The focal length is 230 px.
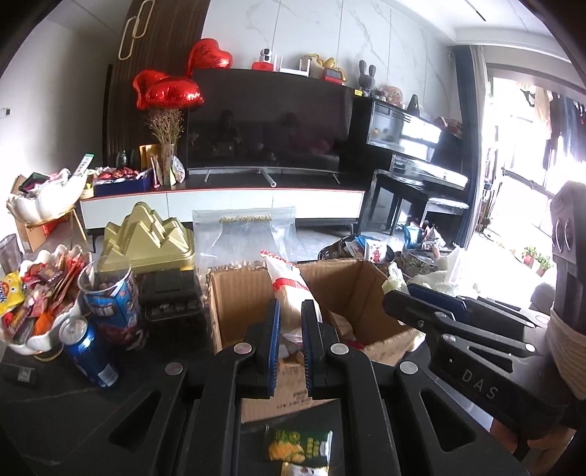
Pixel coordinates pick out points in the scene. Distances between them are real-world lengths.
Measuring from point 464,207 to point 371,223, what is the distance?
0.98 metres

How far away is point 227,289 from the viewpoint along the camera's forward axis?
11.12 inches

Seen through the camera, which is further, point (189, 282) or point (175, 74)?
point (175, 74)

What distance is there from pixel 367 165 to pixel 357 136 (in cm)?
26.6

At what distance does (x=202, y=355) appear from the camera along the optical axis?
31.5 cm

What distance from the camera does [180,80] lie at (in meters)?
0.88

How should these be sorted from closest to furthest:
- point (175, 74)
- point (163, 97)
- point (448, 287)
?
point (448, 287) < point (163, 97) < point (175, 74)

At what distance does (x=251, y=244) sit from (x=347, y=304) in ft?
0.71

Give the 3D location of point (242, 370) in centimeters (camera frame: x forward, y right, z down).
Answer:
(6.9, -1.7, 4.2)

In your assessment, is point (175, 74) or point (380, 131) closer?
point (175, 74)

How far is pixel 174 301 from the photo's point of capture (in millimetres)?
317

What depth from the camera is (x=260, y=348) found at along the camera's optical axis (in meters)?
0.08

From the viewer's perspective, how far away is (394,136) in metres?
1.51

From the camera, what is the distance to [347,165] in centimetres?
169.1

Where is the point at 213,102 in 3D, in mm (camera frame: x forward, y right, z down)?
(1165, -494, -940)

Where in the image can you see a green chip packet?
[299,445]

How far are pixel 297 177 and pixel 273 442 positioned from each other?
156.7cm

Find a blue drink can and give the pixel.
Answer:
[88,352]

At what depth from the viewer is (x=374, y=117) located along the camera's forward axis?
1388mm

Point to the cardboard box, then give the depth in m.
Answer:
[366, 289], 0.337 m
